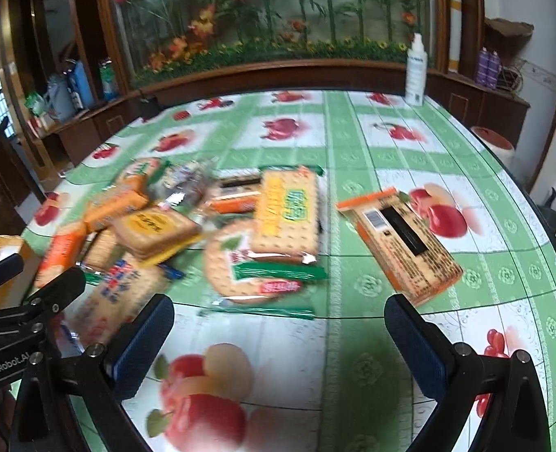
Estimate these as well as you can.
deeper object, the surface at 478,258 vs the surface at 413,75: The surface at 413,75.
more remote of the surface at 400,391 and the surface at 253,83: The surface at 253,83.
distance camera to the surface at 302,242: 172 millimeters.
the surface at 202,391 z distance from camera: 137 millimeters.
the surface at 400,391 / the surface at 413,75 distance: 562 millimeters.
range to the surface at 475,262: 179 millimeters.
Distance (the surface at 202,391, the surface at 475,262): 249 millimeters.
